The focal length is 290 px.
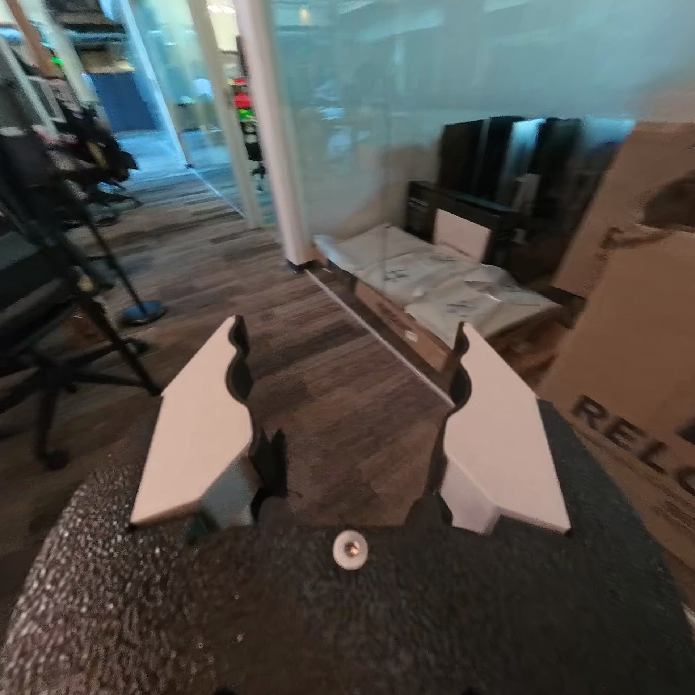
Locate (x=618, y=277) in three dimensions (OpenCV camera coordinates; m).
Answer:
(0.591, -0.152, 0.636)

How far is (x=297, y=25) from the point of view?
1365 millimetres

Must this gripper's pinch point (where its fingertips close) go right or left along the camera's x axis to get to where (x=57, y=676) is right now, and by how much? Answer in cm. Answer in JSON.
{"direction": "left", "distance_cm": 4.0}

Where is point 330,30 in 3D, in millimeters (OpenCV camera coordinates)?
(-83, -1552, 1429)

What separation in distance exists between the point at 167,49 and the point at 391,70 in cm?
315.4

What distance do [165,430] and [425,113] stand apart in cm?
217.4

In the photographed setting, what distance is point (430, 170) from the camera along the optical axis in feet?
6.957

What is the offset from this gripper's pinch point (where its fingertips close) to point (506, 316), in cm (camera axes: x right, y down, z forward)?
(69.9, -12.3, 113.3)

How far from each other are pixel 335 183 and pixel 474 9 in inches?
50.58

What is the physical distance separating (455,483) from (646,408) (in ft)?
3.063

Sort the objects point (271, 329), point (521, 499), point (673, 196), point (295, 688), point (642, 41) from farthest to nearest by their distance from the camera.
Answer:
point (271, 329) → point (673, 196) → point (642, 41) → point (521, 499) → point (295, 688)

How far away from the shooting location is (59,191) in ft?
5.974

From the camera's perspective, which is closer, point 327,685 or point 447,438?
point 327,685

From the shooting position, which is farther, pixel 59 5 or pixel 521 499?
pixel 59 5

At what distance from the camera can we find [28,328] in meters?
0.957

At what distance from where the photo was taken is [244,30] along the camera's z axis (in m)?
1.363

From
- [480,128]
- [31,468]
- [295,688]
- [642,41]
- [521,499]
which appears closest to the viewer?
[295,688]

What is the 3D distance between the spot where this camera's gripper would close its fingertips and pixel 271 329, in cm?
155.6

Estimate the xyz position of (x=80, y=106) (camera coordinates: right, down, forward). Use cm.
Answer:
(-283.9, -256.2, 309.7)

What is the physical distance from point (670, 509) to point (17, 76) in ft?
8.773

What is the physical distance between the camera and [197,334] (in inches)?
64.94

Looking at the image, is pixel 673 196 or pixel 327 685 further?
pixel 673 196

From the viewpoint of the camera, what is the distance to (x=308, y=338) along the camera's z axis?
5.156ft

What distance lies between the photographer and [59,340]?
164.7 cm

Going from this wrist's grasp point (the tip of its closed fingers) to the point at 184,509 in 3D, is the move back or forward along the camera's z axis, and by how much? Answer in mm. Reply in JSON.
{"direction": "back", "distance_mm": 93}

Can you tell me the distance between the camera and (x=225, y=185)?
3478 millimetres

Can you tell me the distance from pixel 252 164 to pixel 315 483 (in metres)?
4.735
